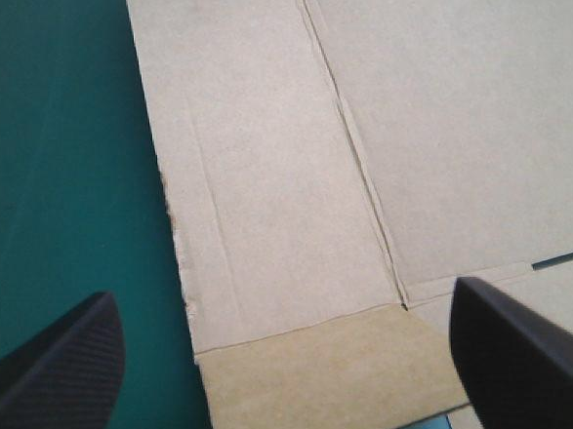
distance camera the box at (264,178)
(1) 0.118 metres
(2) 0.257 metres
(2) 0.257 metres

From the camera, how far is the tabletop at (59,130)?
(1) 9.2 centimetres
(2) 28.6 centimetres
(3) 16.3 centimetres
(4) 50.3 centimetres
(2) 28.6 centimetres

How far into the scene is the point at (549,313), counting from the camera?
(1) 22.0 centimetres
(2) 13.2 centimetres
(1) 22.0 centimetres

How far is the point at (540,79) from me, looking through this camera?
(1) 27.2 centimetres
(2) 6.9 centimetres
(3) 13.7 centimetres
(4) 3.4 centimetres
(1) 27.2 centimetres

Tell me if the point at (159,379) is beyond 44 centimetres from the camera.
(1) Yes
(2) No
(2) No

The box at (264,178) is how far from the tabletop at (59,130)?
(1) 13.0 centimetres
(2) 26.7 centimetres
(1) 13.0 centimetres

